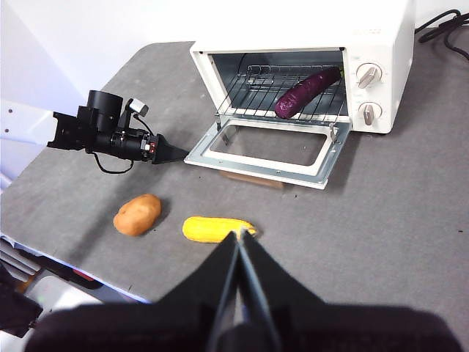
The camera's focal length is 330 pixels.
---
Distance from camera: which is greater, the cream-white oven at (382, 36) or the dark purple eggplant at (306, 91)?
The dark purple eggplant.
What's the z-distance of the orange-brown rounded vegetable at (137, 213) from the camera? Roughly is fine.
About 61 cm.
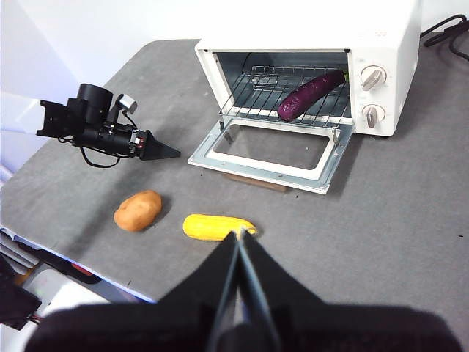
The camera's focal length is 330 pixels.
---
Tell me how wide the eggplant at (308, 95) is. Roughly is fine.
About 4 cm.
